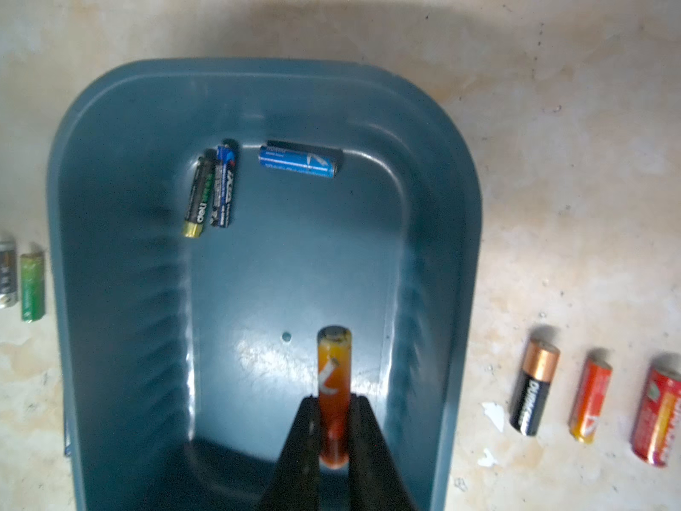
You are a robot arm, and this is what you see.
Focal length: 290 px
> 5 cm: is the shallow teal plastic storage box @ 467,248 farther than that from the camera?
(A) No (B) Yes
(B) Yes
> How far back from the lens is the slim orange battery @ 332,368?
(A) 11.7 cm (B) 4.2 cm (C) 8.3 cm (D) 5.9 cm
(C) 8.3 cm
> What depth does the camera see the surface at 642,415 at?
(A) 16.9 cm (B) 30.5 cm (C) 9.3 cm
(A) 16.9 cm
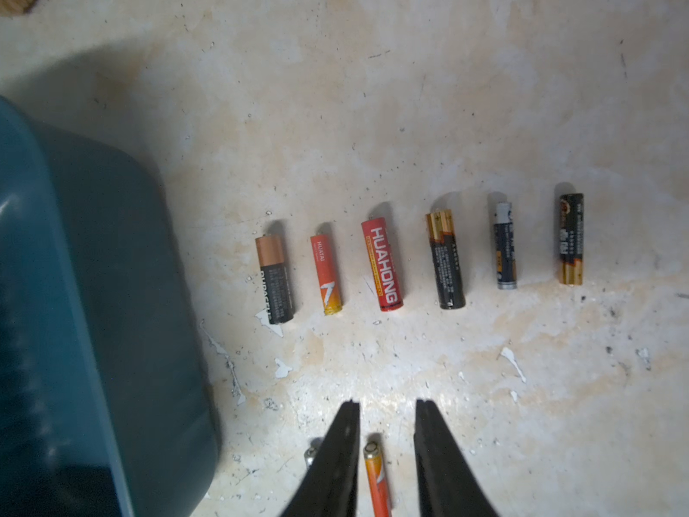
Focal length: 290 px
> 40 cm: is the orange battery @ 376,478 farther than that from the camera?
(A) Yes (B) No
(B) No
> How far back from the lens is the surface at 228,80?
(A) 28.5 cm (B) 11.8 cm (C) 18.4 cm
(C) 18.4 cm
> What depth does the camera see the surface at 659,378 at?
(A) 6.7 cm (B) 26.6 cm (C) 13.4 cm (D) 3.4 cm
(C) 13.4 cm
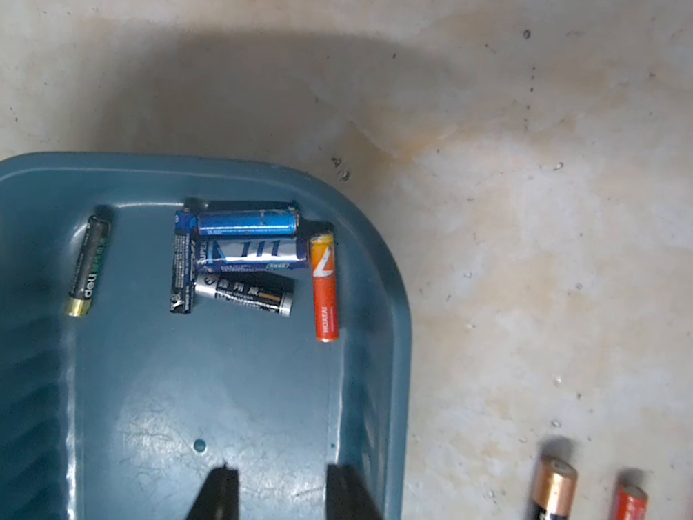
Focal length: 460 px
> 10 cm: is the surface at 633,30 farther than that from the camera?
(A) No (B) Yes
(B) Yes
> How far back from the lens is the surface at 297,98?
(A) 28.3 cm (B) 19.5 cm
(B) 19.5 cm
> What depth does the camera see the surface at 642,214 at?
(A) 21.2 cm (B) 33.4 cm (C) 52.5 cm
(A) 21.2 cm
